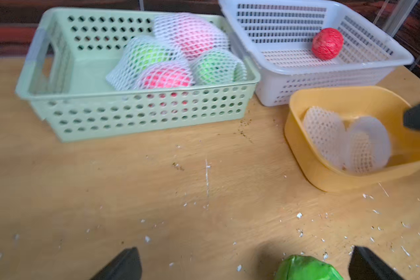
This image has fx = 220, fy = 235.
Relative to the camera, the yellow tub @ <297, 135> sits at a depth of 0.329m.
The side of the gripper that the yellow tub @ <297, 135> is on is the right.
